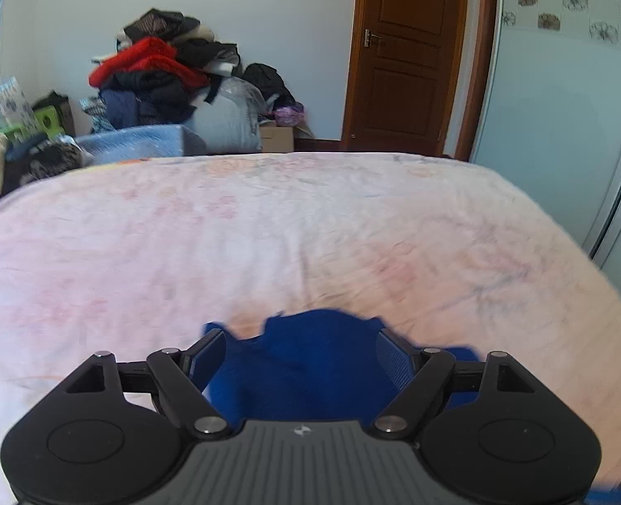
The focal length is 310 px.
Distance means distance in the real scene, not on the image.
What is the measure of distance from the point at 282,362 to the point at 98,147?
0.833 metres

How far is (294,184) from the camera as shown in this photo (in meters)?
0.494

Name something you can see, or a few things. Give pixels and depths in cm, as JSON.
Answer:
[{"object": "brown door", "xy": [404, 65], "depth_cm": 191.3}, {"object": "bed", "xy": [264, 242], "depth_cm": 36.6}, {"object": "blue garment", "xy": [309, 357], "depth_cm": 22.7}]

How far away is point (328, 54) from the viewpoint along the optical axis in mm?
1864

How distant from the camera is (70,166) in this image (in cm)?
54.7

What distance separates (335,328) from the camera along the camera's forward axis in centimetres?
25.4

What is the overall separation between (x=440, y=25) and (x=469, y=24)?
0.827 ft

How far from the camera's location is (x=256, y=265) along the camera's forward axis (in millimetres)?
331

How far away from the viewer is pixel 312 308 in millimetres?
289

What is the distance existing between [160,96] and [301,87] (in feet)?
3.542

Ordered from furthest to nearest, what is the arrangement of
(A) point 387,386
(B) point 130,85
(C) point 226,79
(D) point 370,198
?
(C) point 226,79 > (B) point 130,85 > (D) point 370,198 > (A) point 387,386

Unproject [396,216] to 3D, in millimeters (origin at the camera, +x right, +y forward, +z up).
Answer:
(125, 434, 52)

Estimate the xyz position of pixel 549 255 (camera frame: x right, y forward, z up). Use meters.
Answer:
(0.387, 0.388, -0.002)

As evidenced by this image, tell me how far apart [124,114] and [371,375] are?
158.8cm

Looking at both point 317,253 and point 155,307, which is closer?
point 155,307

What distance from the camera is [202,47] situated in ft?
4.664

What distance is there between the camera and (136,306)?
266mm

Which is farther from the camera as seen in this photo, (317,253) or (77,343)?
(317,253)
